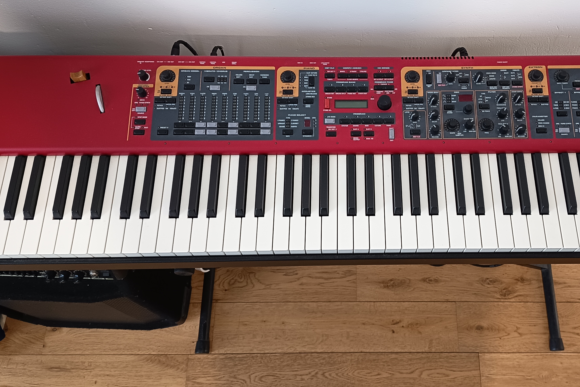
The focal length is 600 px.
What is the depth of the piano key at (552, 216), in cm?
92.8
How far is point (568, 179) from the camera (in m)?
0.918
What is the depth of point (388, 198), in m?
0.905
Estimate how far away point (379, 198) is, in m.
0.899
